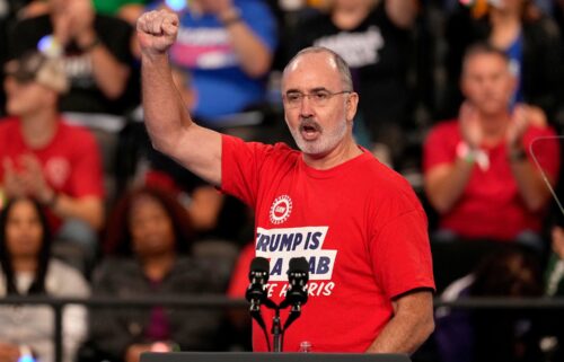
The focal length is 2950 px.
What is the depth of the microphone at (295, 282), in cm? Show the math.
Edge pixels: (303, 257), (292, 307)
Actual span across the view: about 15.4 cm
Span in pixels = sqrt((303 - 292)^2 + (307 - 257)^2) = 51 px
Depth = focal length * actual span / span in pixels = 2950 * 15.4 / 51 = 890.8 cm
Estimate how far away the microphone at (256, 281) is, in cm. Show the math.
Edge pixels: (260, 256), (254, 312)
Actual span across the view: about 16.8 cm
Span in pixels = sqrt((260 - 254)^2 + (312 - 256)^2) = 56 px
Depth = focal length * actual span / span in pixels = 2950 * 16.8 / 56 = 885.0 cm
